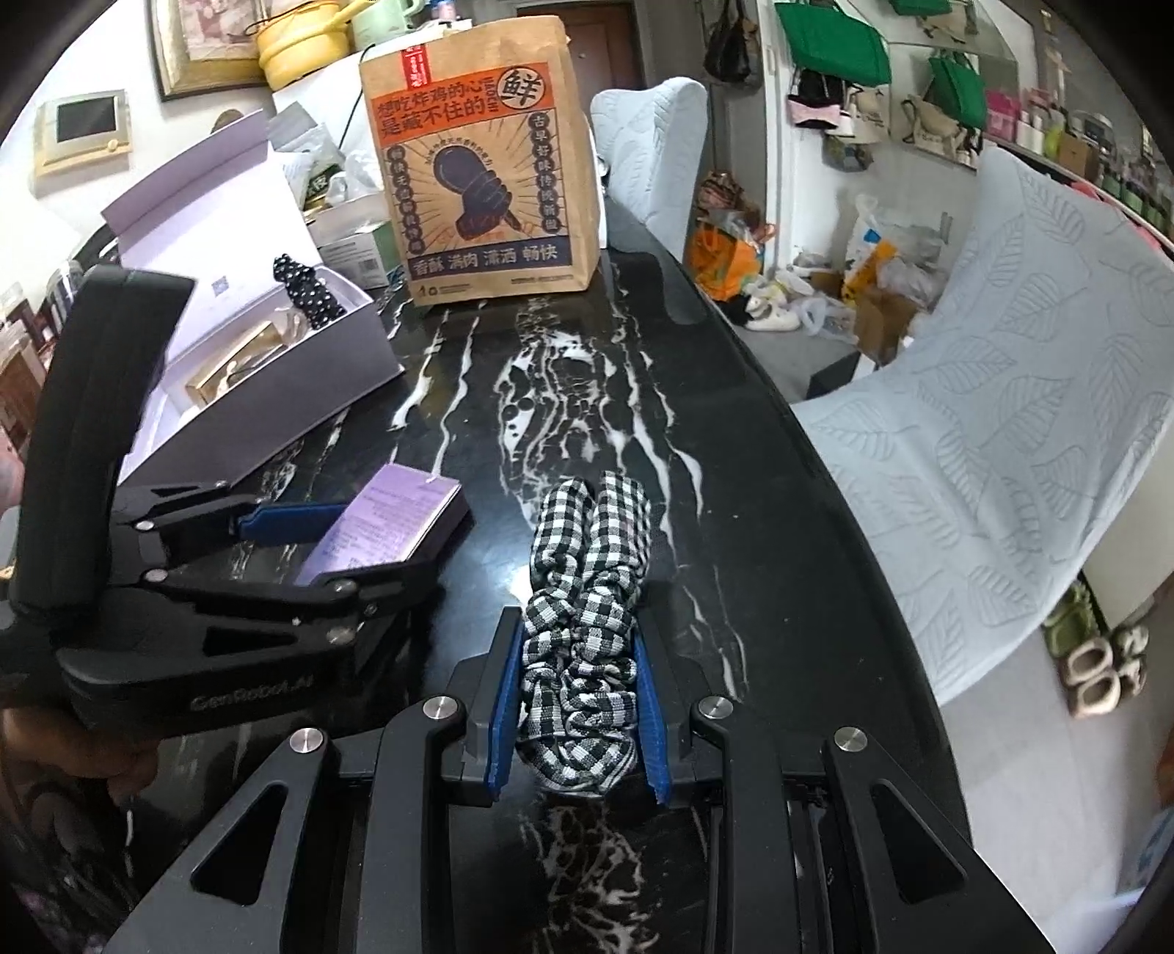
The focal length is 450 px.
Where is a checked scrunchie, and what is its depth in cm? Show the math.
Pixel: (588, 610)
Opposite edges: (526, 630), (633, 636)
Span in pixels = √((633 - 526)² + (636 - 630)²) = 107 px
Real span ≈ 2.6 cm
Distance from the camera = focal length · real span / span in pixels = 450 · 2.6 / 107 = 10.9 cm
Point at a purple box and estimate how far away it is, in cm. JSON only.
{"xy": [389, 522], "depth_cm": 17.7}
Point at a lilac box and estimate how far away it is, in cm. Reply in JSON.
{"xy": [294, 412], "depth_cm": 25.0}
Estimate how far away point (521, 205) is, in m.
0.279
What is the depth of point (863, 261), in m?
1.408
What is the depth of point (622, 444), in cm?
21.3
